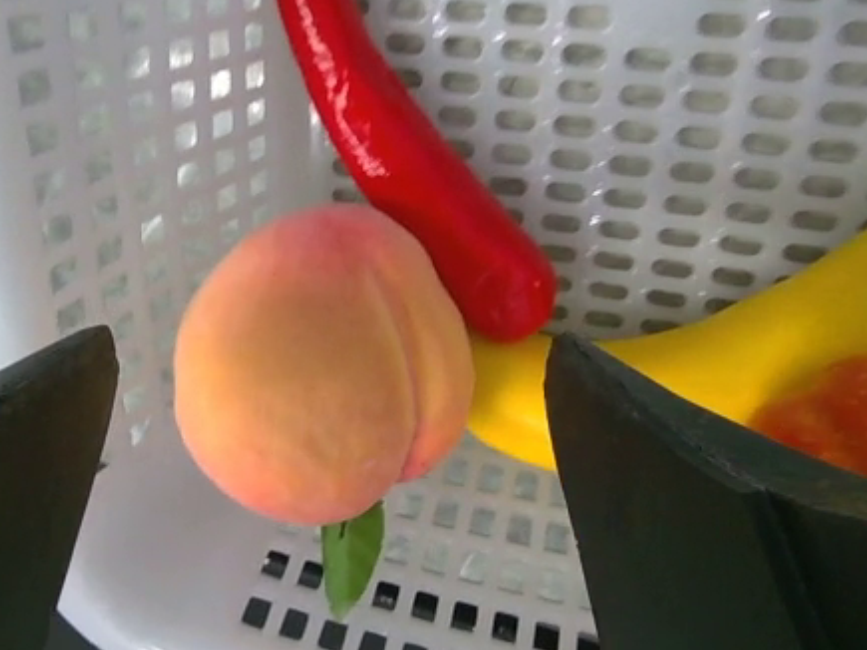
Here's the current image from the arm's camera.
- Compute the distance along the gripper's forward axis from the finger tips to the red chili at x=409, y=174.
A: 61 millimetres
B: 232 millimetres
C: 149 millimetres
D: 96 millimetres
- A
- How far ahead of your fingertips is the white basket at x=676, y=0, counting only the way the gripper faces?
A: 161 millimetres
B: 89 millimetres
C: 519 millimetres
D: 289 millimetres
- B
- Should the end effector go left or right so it's aligned with the white basket at x=676, y=0?
A: right
B: left
- A
- Find the left/right offset of the red chili at x=409, y=174 relative to the tips of the gripper.
- Right: 19 millimetres.
